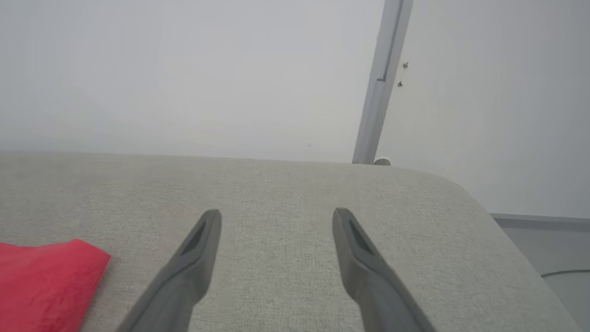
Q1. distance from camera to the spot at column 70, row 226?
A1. Estimated at 28.0 cm.

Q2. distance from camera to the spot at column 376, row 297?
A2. Estimated at 7.3 cm.

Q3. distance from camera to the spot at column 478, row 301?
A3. Estimated at 26.2 cm.

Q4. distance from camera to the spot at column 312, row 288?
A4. Estimated at 25.2 cm.

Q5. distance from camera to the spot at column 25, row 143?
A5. Estimated at 57.0 cm.

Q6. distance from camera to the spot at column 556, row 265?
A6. Estimated at 71.4 cm.

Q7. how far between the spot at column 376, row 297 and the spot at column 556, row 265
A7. Around 92.5 cm, point to point.

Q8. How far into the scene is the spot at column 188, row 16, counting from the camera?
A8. Its depth is about 49.2 cm.

